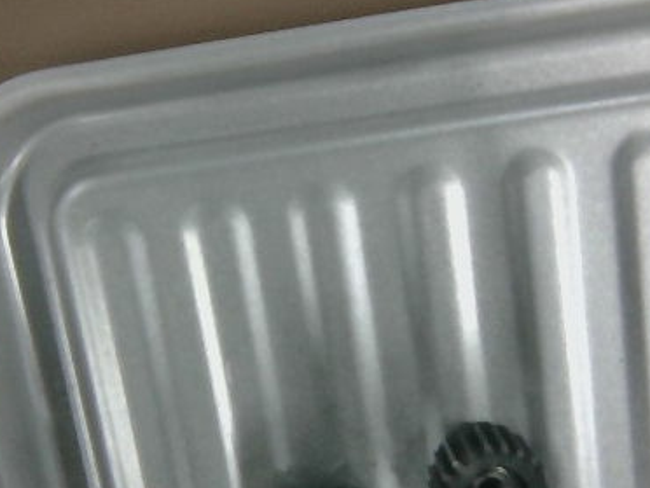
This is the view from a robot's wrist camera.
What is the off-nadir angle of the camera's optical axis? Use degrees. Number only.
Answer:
8
